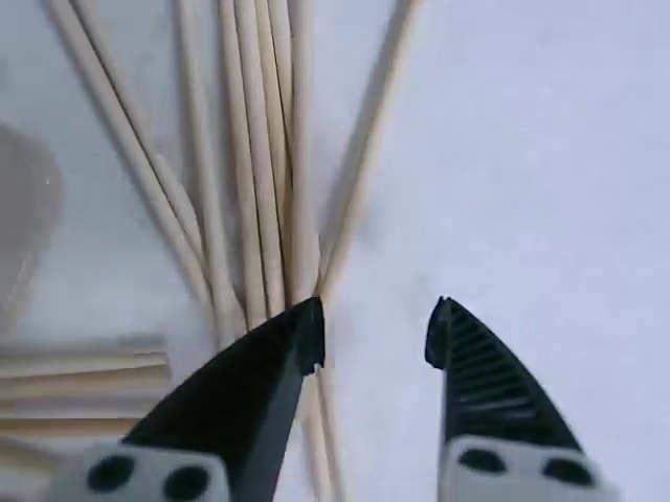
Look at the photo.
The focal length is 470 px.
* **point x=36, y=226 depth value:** 150 mm
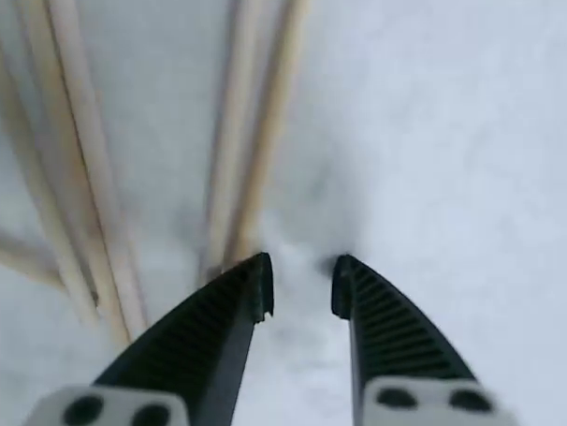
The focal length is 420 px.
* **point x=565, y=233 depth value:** 124 mm
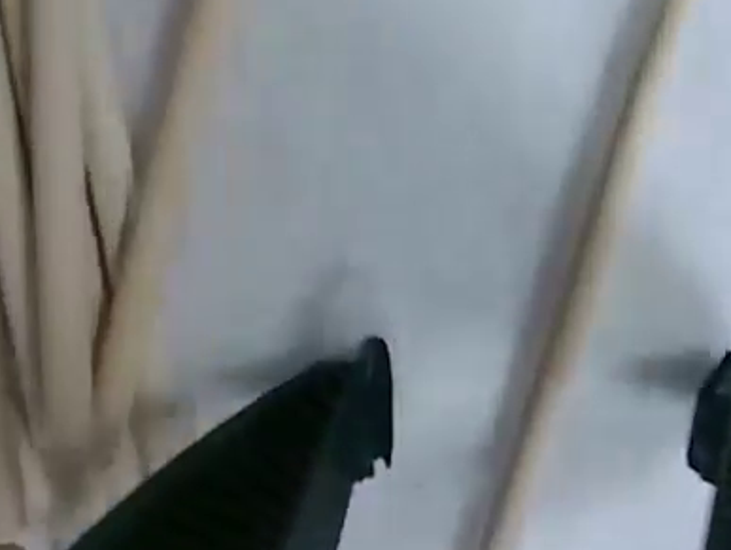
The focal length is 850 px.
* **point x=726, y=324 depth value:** 137 mm
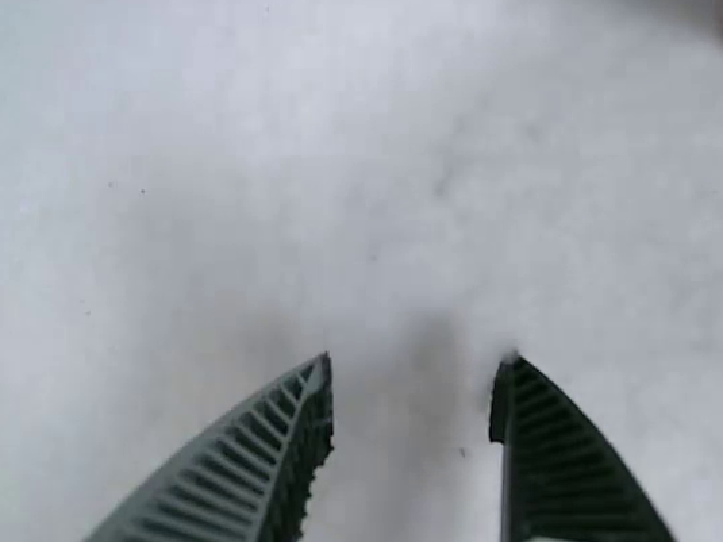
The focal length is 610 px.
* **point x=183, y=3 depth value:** 191 mm
